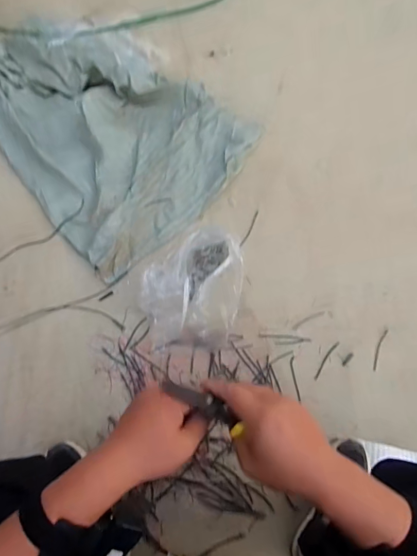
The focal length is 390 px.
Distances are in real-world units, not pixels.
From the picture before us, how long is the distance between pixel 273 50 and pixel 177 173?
0.535m

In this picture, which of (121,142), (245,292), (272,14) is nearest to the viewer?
(245,292)

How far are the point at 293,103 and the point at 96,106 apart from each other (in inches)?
22.80

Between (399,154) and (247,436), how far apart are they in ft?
3.588

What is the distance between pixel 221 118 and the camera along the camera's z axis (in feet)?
3.688

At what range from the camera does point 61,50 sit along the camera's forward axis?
47.33 inches

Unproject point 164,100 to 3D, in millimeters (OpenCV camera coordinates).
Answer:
(-129, -513, 1136)

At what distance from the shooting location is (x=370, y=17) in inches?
52.14

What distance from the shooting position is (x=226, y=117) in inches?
44.20

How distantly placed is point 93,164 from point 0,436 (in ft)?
2.337

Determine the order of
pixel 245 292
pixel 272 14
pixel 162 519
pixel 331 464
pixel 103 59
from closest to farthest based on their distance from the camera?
pixel 331 464
pixel 162 519
pixel 245 292
pixel 103 59
pixel 272 14

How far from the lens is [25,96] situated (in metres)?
1.131

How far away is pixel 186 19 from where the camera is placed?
1.320m

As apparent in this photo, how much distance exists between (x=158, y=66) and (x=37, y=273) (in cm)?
77.4

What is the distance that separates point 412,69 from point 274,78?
0.390 meters

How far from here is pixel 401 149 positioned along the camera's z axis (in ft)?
3.834

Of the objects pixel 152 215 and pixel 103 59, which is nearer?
pixel 152 215

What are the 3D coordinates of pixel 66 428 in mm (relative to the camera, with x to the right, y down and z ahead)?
(-308, 326, 811)

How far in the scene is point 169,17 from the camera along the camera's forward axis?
1318mm

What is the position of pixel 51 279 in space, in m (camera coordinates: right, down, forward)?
(-0.384, 0.005, 0.931)

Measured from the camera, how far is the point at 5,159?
40.94 inches

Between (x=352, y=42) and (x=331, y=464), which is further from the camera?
(x=352, y=42)

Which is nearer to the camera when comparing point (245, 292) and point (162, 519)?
point (162, 519)
